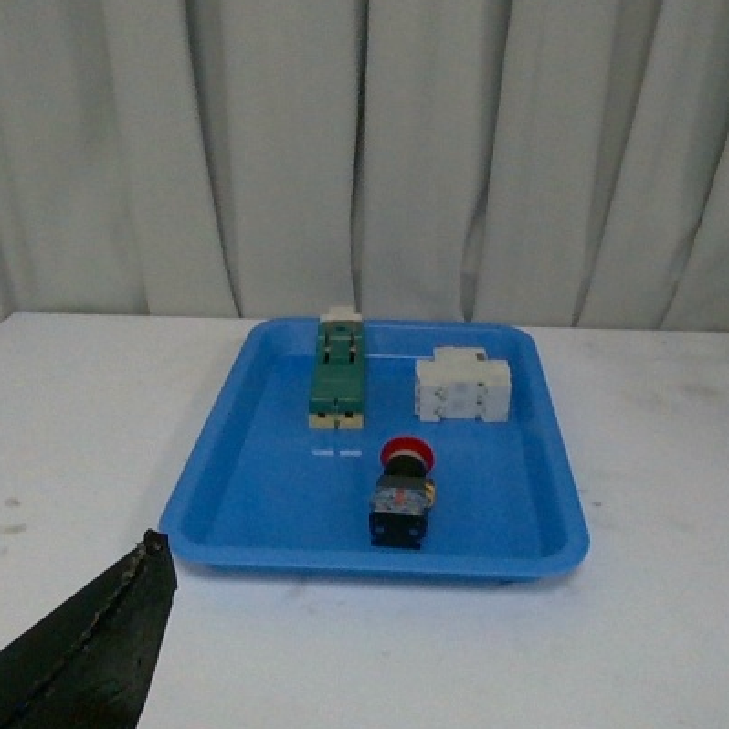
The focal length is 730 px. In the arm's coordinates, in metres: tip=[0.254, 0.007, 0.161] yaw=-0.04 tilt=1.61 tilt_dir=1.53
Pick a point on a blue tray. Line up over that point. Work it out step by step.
Blue tray: at (211, 505)
Spot straight below the gripper: below the picture
Offset right in the picture ~ -0.124 m
Offset up in the picture ~ 0.325 m
Picture right, in the arm's axes = (cos(yaw), sin(yaw)) = (cos(-0.04), sin(-0.04)) = (0.999, -0.040)
Picture up, in the arm's axes = (-sin(yaw), cos(yaw)) = (0.040, 0.999)
Move = offset right * picture right + offset up * picture up = -0.124 * (0.999, -0.040) + 0.325 * (0.040, 0.999) = (-0.111, 0.330) m
Goal = tip + move = (0.254, 0.007) + (-0.111, 0.330) = (0.143, 0.337) m
Length of the move = sqrt((-0.111)**2 + 0.330**2) = 0.348 m
Lined up before moving (within 0.02 m)? 0.348 >= 0.02, so no
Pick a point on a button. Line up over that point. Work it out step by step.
Button: at (404, 490)
Spot straight below the gripper: below the picture
Offset right in the picture ~ 0.007 m
Offset up in the picture ~ 0.318 m
Picture right, in the arm's axes = (cos(yaw), sin(yaw)) = (cos(-0.04), sin(-0.04)) = (0.999, -0.040)
Picture up, in the arm's axes = (-sin(yaw), cos(yaw)) = (0.040, 0.999)
Move = offset right * picture right + offset up * picture up = 0.007 * (0.999, -0.040) + 0.318 * (0.040, 0.999) = (0.020, 0.317) m
Goal = tip + move = (0.254, 0.007) + (0.020, 0.317) = (0.274, 0.324) m
Length of the move = sqrt(0.020**2 + 0.317**2) = 0.318 m
Lined up before moving (within 0.02 m)? 0.318 >= 0.02, so no
